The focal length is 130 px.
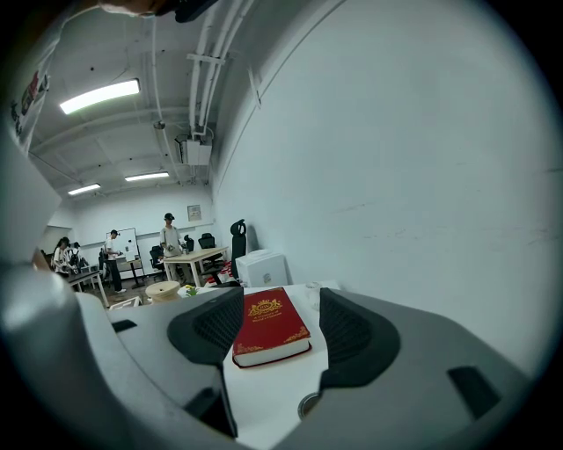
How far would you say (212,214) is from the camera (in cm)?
480.1

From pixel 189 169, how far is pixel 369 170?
15.570ft

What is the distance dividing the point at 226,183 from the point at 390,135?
241.1 cm

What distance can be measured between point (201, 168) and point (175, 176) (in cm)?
106.4

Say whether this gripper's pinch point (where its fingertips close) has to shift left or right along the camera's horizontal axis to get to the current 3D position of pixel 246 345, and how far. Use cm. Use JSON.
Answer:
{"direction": "left", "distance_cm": 6.6}

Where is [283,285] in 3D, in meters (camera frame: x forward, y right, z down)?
(0.937, 0.026, 0.448)

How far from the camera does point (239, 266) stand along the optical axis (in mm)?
955

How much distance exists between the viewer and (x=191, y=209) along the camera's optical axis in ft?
14.393

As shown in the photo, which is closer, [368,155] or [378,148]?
[378,148]

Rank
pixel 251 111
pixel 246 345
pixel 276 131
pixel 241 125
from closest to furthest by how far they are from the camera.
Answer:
1. pixel 246 345
2. pixel 276 131
3. pixel 251 111
4. pixel 241 125

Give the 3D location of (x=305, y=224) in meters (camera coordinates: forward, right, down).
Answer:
(0.729, 0.141, -0.002)

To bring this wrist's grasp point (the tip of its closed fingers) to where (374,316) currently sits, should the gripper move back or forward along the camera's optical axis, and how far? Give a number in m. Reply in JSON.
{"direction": "back", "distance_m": 0.058}

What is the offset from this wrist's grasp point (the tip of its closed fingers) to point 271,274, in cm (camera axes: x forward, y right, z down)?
(78.5, -5.5, 29.3)

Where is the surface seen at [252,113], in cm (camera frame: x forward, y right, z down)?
(105.2, -27.3, -107.7)

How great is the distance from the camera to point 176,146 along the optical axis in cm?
210.4

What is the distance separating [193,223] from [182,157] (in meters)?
2.650

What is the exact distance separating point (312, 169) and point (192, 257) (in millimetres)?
2315

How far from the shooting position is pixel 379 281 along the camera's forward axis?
41.7 cm

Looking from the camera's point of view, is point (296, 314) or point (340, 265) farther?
point (340, 265)

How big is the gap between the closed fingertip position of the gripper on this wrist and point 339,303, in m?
0.056

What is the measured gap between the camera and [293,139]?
2.247 ft

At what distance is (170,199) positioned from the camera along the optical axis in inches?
155.45

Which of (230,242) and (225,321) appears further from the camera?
(230,242)

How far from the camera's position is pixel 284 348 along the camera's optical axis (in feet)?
0.743

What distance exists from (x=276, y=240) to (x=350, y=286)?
63.2cm

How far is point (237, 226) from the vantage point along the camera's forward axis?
4.368 feet

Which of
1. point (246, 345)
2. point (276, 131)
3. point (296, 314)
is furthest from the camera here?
point (276, 131)
